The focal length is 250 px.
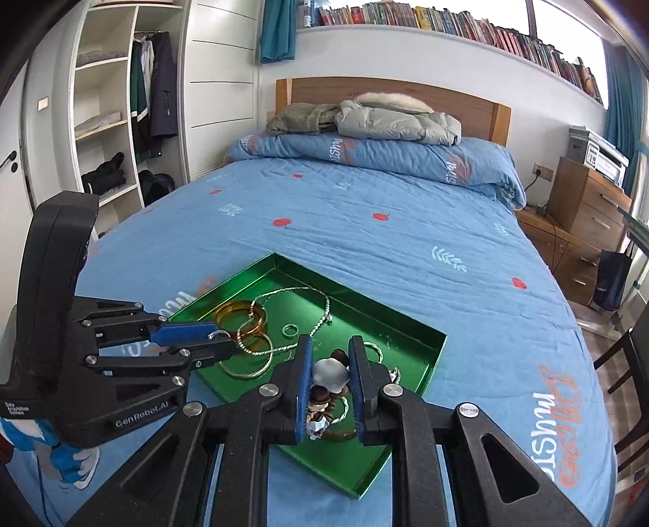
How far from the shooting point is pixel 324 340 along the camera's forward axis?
31.3 centimetres

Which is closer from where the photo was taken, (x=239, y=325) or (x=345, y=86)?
(x=239, y=325)

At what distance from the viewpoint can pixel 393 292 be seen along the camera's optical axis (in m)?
0.406

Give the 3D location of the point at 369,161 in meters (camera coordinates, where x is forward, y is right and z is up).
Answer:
(1.046, 0.178, 0.522)

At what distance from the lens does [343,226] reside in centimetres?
57.7

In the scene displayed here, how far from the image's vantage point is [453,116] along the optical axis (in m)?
1.146

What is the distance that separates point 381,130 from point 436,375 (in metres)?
1.052

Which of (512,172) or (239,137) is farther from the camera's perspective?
(239,137)

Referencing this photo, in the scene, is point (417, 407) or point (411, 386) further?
point (411, 386)

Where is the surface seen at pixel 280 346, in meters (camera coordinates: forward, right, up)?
(0.301, -0.063, -0.088)

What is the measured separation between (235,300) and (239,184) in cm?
66.2

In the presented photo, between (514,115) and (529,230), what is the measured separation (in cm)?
76.4

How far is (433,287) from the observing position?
421mm

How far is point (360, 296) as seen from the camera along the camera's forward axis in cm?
34.2

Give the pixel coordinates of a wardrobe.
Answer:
(117, 121)

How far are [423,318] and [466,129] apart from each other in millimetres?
1424

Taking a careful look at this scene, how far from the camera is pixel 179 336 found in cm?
15.9

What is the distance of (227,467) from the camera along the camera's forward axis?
0.041 m
